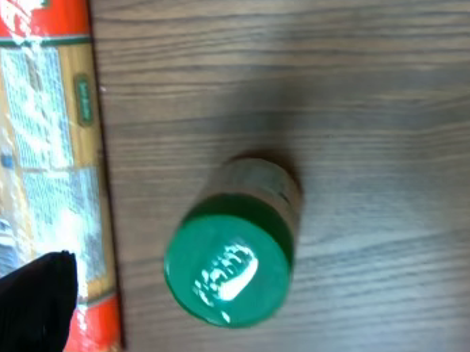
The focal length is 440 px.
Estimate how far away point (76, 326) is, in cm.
30.4
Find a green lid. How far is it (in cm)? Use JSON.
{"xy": [229, 257], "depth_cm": 20.8}
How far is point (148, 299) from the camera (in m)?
0.328
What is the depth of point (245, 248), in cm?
20.8
